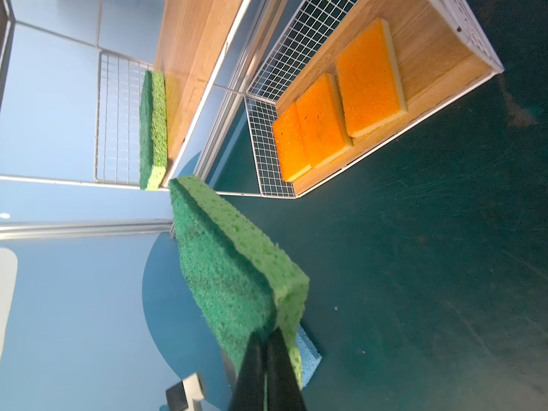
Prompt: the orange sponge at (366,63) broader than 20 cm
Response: no

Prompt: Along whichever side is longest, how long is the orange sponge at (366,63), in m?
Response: 0.118 m

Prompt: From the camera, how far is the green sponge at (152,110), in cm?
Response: 29.0 cm

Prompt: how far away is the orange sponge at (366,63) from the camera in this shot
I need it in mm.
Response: 312 mm

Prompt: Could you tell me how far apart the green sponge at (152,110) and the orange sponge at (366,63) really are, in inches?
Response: 10.7 in

